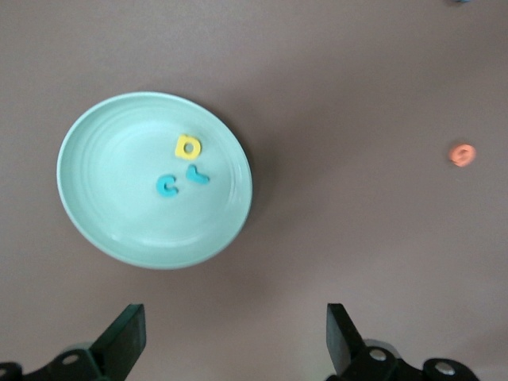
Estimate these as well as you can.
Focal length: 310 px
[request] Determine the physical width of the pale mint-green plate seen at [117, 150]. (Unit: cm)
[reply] 19.5
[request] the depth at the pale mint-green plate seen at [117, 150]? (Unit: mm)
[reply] 319
